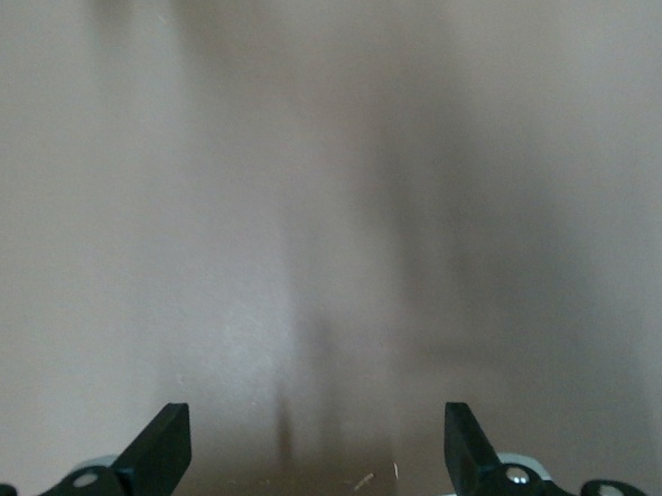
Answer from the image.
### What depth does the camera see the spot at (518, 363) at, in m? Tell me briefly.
0.312 m or so.

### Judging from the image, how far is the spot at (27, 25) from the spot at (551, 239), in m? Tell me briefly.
Somewhere around 0.444 m.

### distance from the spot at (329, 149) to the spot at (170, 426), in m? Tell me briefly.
I'd say 0.243 m.

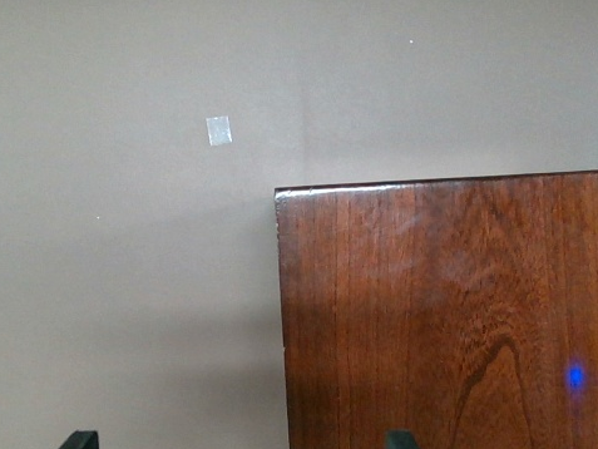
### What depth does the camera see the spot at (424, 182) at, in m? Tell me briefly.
0.340 m or so.

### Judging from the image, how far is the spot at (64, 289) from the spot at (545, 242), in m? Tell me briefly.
Somewhere around 0.478 m.

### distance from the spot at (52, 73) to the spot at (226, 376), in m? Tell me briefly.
I'd say 0.386 m.

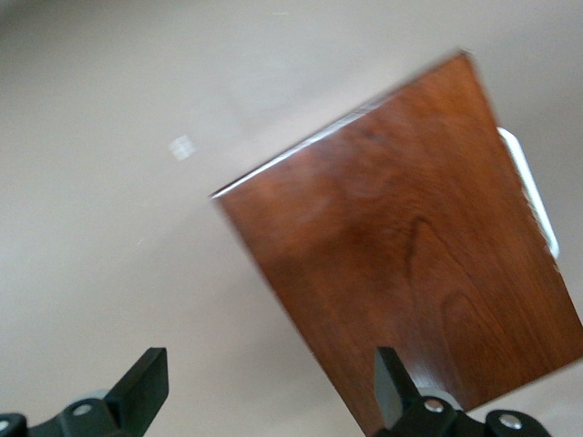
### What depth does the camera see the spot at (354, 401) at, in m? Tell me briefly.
0.379 m or so.

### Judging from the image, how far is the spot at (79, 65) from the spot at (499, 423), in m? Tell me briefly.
Somewhere around 0.599 m.

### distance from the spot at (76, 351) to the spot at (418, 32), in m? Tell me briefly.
I'd say 0.736 m.

